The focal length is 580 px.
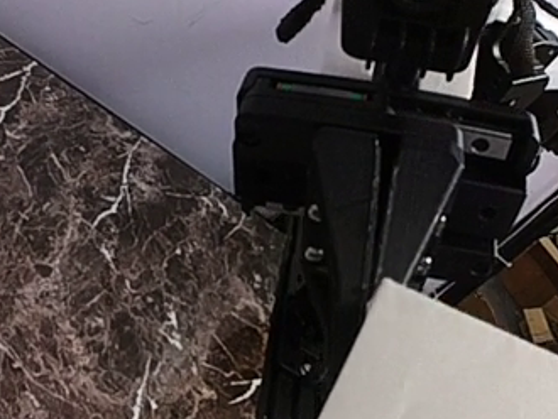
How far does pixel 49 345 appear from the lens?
0.440 metres

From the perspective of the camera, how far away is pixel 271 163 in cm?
19.5

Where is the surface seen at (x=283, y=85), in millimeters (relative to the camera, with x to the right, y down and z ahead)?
(1, -41, 191)

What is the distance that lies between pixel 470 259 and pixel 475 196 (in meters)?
0.025

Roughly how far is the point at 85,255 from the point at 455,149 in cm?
44.0

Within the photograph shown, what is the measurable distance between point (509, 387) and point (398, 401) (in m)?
0.021

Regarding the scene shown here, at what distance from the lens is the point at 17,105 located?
2.012 ft

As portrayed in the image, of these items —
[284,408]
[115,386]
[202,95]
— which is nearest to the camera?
[115,386]

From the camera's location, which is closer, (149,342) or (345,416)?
(345,416)

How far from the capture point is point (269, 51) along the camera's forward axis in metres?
0.733

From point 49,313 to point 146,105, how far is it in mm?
398

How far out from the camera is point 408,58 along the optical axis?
0.156 meters

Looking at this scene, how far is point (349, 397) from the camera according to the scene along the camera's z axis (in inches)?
3.87

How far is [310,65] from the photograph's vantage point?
73.3 cm

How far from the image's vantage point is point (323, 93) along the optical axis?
0.612 ft

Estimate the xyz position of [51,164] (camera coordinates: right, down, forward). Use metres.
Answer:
(-0.242, -0.050, 0.587)

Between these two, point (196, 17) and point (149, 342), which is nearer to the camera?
point (149, 342)

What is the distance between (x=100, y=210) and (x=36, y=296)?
0.146m

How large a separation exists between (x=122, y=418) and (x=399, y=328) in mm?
394

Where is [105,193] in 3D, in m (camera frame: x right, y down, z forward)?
(-0.188, -0.019, 0.614)

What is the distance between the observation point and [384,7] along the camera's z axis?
0.459ft

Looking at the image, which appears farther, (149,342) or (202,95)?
(202,95)

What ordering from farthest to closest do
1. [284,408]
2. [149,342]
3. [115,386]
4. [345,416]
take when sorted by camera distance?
[284,408] → [149,342] → [115,386] → [345,416]
